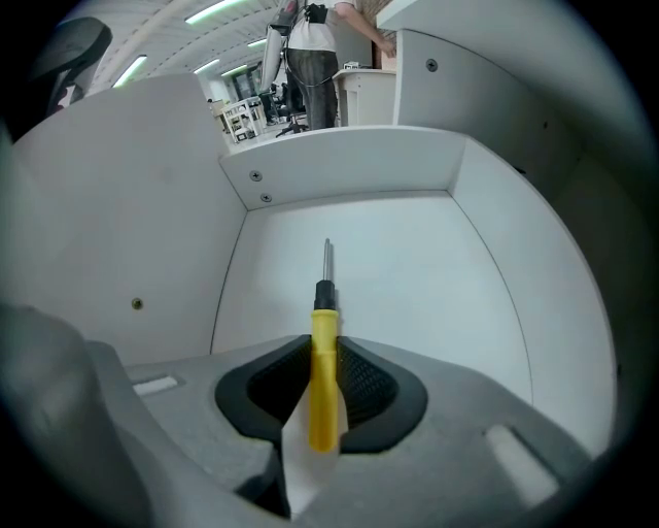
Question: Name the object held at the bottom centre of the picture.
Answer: A screwdriver

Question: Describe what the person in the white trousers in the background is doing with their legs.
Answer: Standing, but the trousers are dark, not white

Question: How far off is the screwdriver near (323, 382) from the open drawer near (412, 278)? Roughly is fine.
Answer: 4 inches

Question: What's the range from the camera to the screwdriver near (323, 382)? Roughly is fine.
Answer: 4 inches

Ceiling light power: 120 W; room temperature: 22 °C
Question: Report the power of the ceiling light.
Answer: 120 W

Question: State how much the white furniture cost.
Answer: Can't tell from the photo

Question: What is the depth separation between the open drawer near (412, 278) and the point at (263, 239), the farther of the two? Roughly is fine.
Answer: 2 inches

